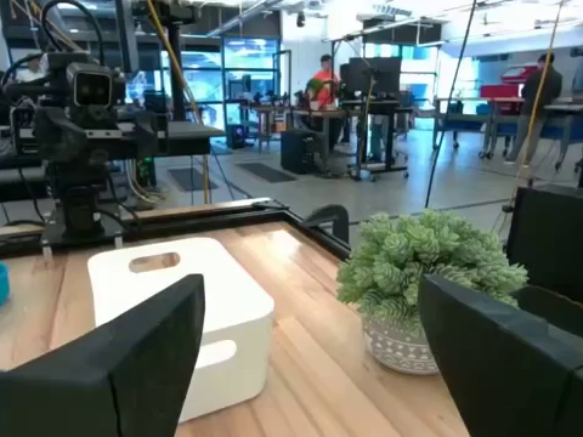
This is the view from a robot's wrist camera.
nearer item, the surface at (73,60) vs the surface at (164,389): the surface at (164,389)
the surface at (141,359) camera range: 66 mm
more distant of the surface at (479,141) / the surface at (231,345): the surface at (479,141)
the surface at (103,113)/the surface at (224,355) farther from lens: the surface at (103,113)
